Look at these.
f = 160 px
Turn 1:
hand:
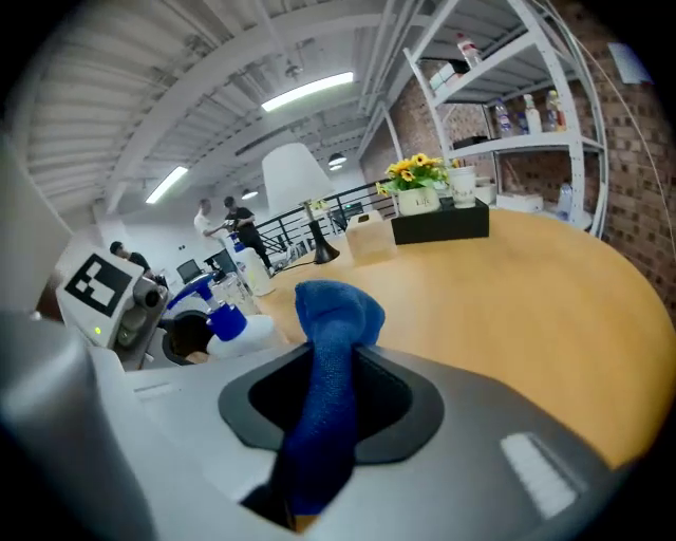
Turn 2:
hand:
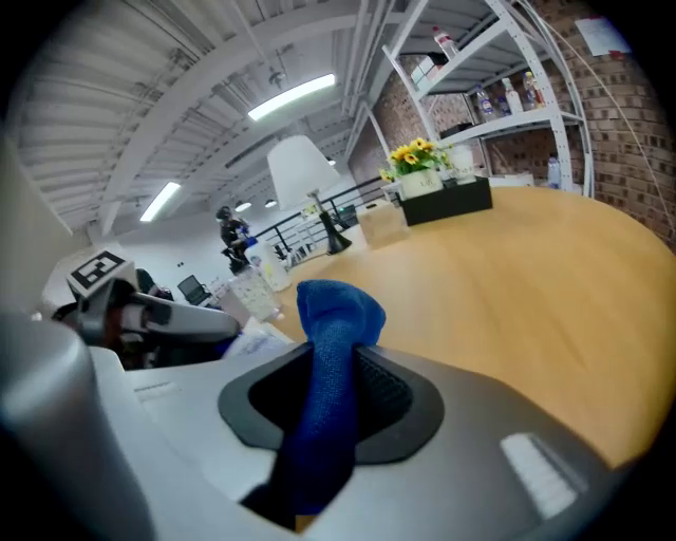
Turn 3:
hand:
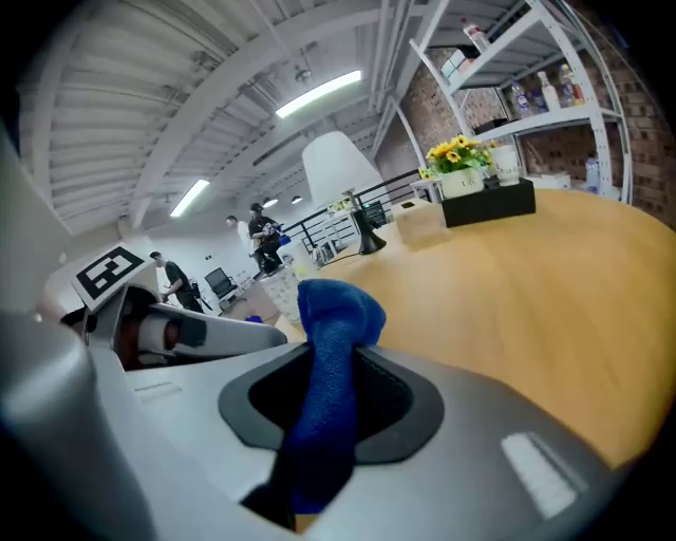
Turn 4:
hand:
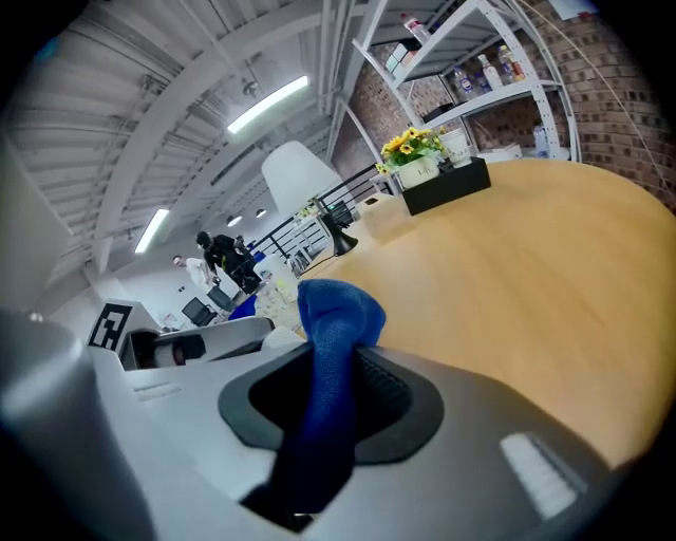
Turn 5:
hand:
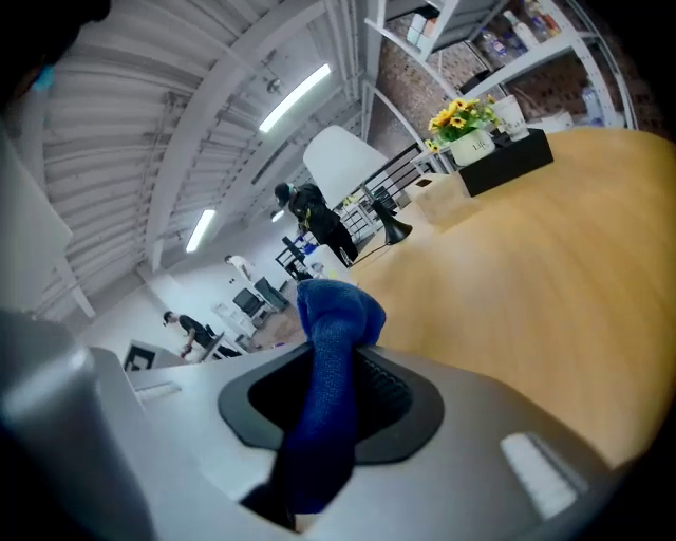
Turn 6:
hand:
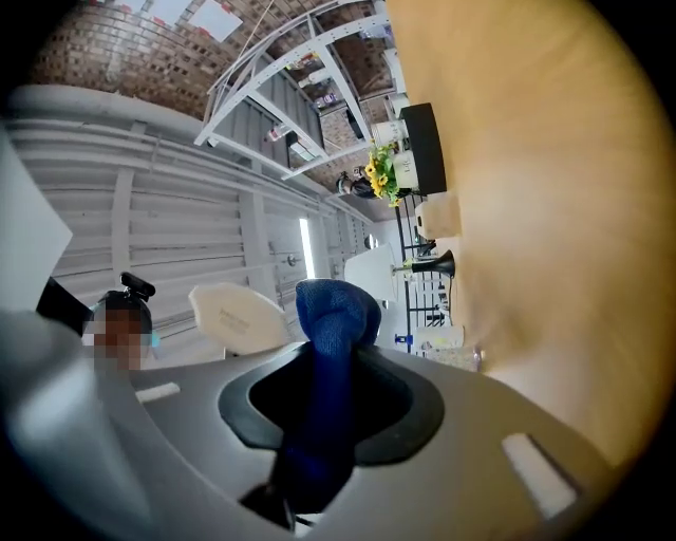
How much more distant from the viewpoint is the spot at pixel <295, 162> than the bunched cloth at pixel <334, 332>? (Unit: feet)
6.8ft
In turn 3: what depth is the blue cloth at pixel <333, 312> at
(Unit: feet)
0.3ft
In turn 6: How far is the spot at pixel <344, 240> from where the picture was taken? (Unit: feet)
14.9ft
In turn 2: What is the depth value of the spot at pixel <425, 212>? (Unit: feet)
1.3ft
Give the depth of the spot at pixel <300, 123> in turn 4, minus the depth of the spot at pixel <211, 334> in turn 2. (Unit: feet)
9.0ft
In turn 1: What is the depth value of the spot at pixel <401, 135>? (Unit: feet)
7.6ft
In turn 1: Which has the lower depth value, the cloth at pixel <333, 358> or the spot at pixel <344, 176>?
the cloth at pixel <333, 358>
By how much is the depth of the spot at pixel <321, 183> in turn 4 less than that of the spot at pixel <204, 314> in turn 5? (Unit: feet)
8.5ft
